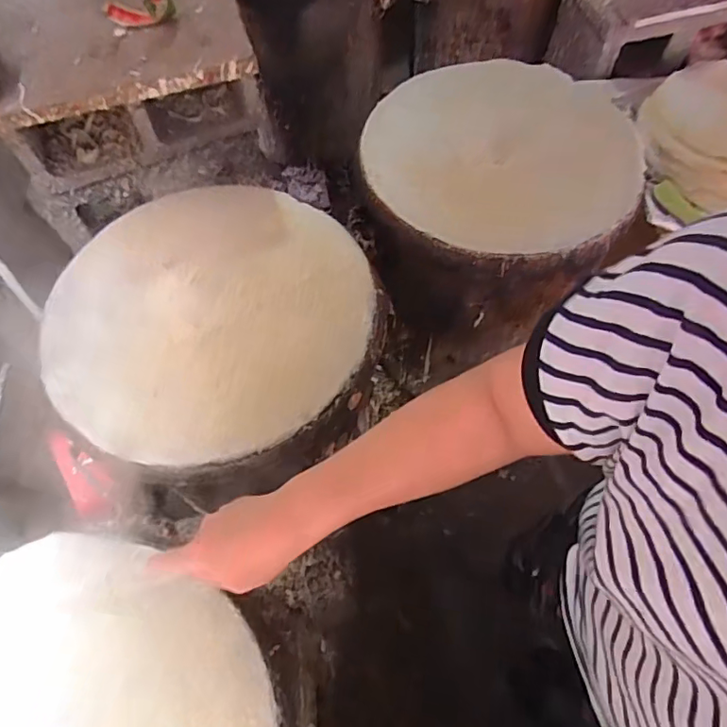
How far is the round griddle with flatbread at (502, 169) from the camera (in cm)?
73.6
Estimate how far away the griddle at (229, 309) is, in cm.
60.9
